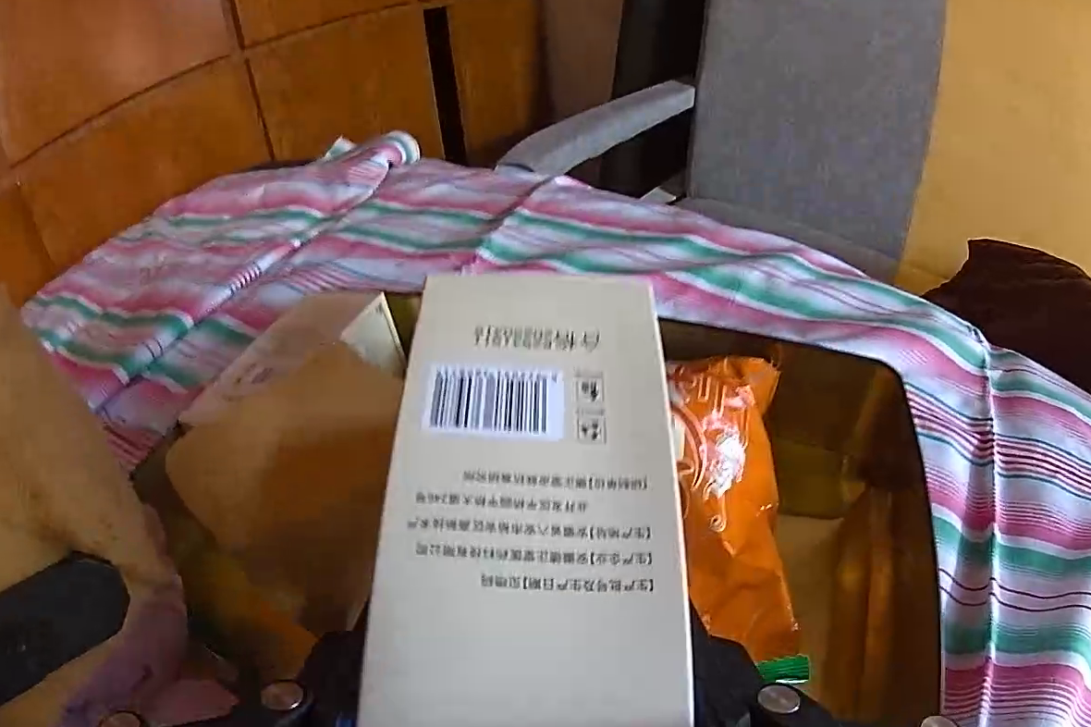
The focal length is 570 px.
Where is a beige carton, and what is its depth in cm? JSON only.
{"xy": [529, 528], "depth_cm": 8.9}
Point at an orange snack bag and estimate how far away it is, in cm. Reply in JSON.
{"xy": [730, 510], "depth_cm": 14.9}
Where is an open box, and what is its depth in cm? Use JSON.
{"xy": [913, 490], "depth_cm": 15.2}
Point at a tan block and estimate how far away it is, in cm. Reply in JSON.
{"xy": [295, 472], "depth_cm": 14.1}
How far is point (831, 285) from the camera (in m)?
0.30
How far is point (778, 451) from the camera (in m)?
0.22
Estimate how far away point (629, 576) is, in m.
0.09
